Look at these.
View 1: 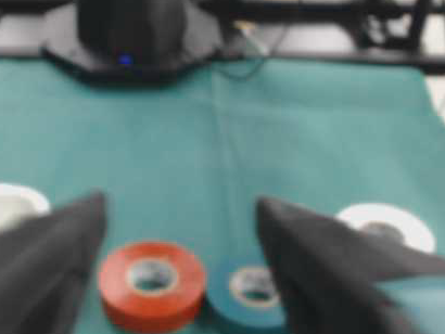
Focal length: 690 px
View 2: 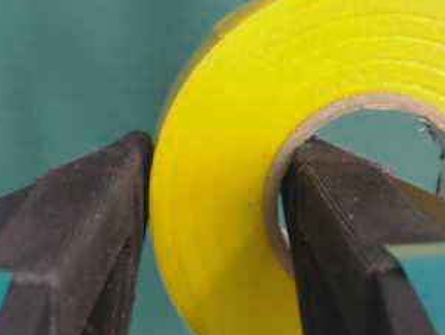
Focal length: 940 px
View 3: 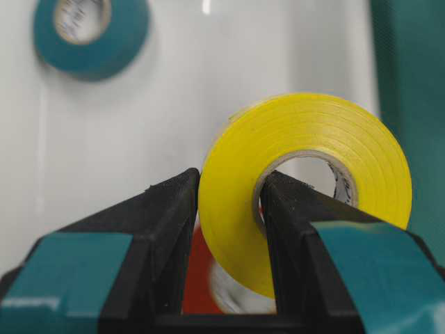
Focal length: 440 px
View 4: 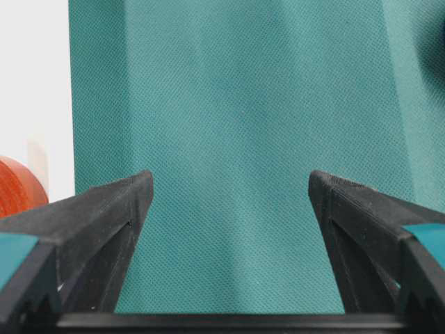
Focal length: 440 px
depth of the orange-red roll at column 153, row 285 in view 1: 487 millimetres
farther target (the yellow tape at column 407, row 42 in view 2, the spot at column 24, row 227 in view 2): the yellow tape at column 407, row 42 in view 2
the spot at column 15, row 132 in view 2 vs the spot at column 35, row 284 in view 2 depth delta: 143 millimetres
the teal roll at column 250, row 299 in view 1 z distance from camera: 481 millimetres
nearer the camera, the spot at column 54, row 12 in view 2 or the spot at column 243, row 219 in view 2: the spot at column 243, row 219 in view 2
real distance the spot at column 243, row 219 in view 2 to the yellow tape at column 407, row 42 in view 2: 34 millimetres
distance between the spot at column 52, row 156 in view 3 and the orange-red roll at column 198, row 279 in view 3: 126 millimetres
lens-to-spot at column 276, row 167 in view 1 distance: 638 millimetres
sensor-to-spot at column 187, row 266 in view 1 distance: 486 millimetres
